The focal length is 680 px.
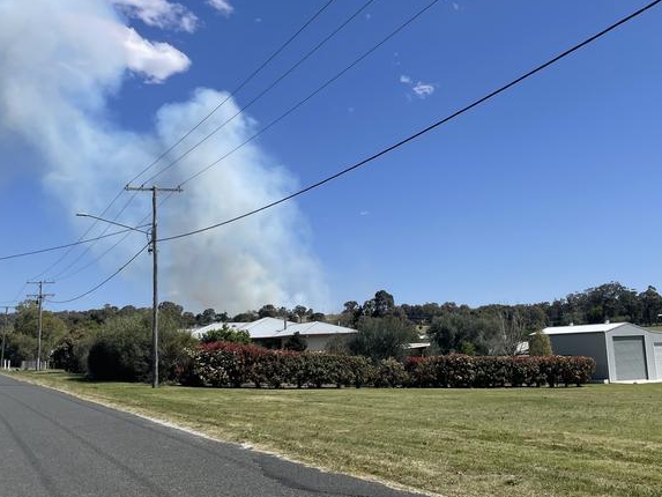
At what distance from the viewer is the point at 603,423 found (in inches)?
640

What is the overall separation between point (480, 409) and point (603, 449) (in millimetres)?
8581

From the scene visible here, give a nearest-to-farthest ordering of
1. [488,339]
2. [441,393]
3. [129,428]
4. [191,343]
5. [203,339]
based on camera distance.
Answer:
[129,428] → [441,393] → [191,343] → [203,339] → [488,339]

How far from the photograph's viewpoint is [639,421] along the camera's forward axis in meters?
16.9

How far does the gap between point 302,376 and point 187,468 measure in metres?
24.8

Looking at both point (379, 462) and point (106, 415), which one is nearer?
point (379, 462)

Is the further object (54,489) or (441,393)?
(441,393)

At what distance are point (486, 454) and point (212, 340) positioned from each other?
3655 cm

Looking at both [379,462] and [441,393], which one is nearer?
[379,462]

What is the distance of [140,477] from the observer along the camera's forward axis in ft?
28.9

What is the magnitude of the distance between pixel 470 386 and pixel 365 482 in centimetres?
2888

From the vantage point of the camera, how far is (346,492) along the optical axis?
7.93 meters

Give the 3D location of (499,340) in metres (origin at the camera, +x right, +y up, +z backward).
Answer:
(14.36, -7.84, -57.87)

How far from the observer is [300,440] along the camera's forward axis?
40.6 feet

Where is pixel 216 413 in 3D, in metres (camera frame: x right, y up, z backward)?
(-3.06, -4.41, -18.12)

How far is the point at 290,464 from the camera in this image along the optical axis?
32.8 ft

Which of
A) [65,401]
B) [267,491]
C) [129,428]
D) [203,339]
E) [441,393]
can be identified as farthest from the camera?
[203,339]

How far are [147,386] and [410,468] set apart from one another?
84.3 feet

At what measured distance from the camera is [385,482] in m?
8.60

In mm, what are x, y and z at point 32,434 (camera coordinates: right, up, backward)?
(-5849, -3643, -13243)

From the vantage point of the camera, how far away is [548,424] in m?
15.8

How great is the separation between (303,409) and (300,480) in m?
11.0

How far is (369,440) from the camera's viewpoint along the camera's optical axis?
12359mm
